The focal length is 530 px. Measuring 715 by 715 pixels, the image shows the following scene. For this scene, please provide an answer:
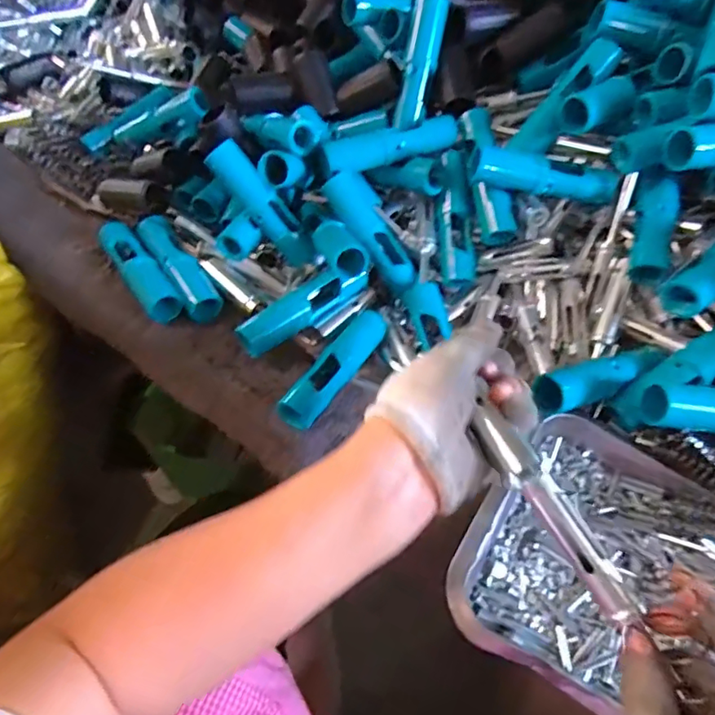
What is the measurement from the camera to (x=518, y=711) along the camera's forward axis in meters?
0.665

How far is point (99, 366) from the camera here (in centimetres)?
81.2

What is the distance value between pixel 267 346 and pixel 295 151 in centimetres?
17.3

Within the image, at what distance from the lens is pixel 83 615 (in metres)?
0.278

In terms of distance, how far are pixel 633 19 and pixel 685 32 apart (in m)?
0.044

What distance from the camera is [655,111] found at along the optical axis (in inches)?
16.55

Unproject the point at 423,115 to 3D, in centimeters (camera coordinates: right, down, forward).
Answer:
(6.2, -22.8, 49.6)

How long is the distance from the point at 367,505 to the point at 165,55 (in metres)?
0.704

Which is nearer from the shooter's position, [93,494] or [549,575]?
[549,575]

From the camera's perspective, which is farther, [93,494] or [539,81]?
[93,494]

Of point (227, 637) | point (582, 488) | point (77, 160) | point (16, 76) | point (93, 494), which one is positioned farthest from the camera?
point (93, 494)

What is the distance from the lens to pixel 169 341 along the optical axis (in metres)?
0.443

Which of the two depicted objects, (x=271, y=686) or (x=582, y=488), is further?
(x=271, y=686)

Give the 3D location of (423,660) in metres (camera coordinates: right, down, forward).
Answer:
(0.092, 0.424, 0.741)

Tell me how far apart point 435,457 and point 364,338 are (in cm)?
20.4

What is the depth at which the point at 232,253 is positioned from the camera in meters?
0.462

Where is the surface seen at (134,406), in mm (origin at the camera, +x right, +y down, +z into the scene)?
(-288, 63, 680)

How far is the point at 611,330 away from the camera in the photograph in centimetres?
42.8

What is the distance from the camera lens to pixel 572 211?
479 mm

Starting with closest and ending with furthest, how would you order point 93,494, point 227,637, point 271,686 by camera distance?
point 227,637 → point 271,686 → point 93,494

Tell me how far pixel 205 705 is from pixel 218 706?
0.010 metres

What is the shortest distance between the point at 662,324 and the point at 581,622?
0.248 metres

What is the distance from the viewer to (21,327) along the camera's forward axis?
1.782 ft
